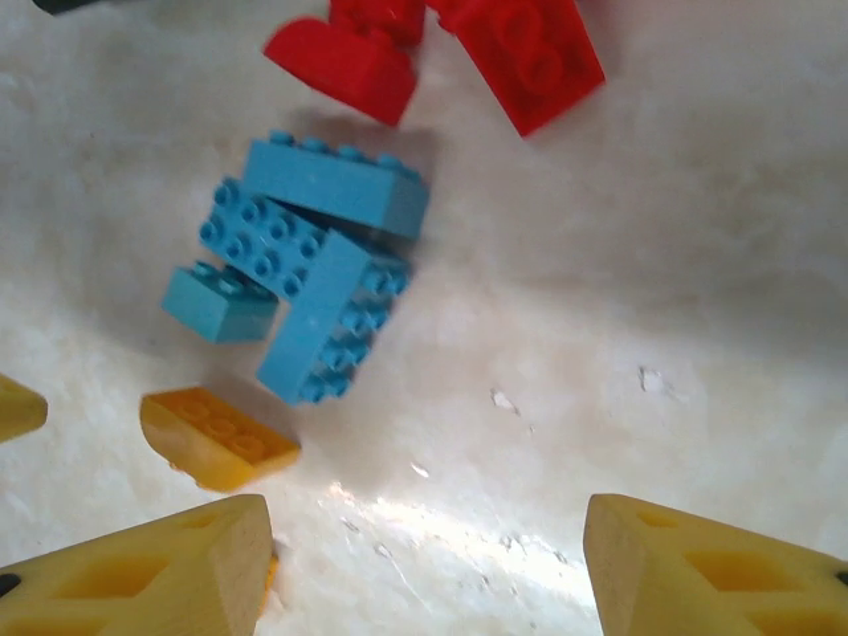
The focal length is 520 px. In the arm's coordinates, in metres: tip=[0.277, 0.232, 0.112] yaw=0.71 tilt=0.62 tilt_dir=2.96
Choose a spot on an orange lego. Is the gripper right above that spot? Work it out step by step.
Orange lego: pixel (220, 435)
Going straight down, the gripper lands at: (540, 426)
Offset right in the picture: about -0.123 m
Offset up in the picture: about -0.009 m
Picture right, in the arm's axes = (cos(yaw), sin(yaw)) = (cos(0.71), sin(0.71)) = (0.758, 0.652)
Picture up, in the arm's axes = (-sin(yaw), cos(yaw)) = (-0.652, 0.758)
Move = offset right * picture right + offset up * picture up = -0.123 * (0.758, 0.652) + (-0.009) * (-0.652, 0.758) = (-0.087, -0.087) m
New position = tip + move = (0.277, 0.232) + (-0.087, -0.087) = (0.190, 0.145) m
Length of the move = sqrt((-0.087)^2 + (-0.087)^2) = 0.123 m
Lined up (within 0.02 m)? 0.123 >= 0.02, so no
